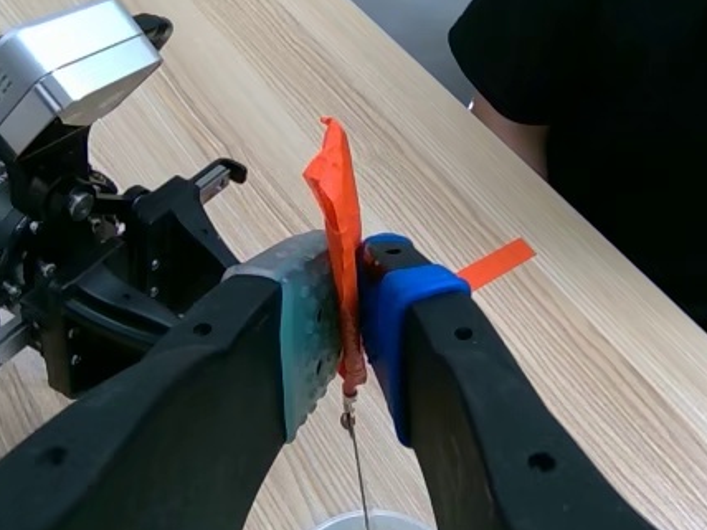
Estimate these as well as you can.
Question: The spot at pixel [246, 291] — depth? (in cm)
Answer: 10.0 centimeters

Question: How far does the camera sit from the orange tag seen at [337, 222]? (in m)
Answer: 0.112 meters

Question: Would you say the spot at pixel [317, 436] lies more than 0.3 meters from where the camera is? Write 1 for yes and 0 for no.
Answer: 1

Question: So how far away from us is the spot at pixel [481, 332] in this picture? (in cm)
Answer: 8.9 centimeters

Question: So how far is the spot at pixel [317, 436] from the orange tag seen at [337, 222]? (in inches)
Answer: 12.5 inches

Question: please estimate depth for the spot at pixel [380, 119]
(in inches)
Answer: 22.9 inches

